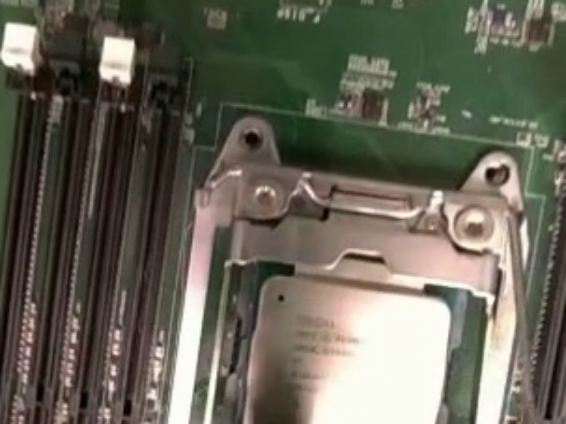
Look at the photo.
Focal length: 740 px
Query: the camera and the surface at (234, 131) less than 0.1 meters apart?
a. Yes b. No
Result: b
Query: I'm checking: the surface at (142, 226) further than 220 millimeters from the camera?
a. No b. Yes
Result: a
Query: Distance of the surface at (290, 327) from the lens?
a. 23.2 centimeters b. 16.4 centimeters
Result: b
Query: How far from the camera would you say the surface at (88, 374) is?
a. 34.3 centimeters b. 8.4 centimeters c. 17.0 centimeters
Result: c
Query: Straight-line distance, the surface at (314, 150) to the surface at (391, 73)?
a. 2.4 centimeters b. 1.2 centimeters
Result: a
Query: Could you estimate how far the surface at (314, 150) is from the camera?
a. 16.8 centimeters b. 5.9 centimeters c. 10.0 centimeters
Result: a
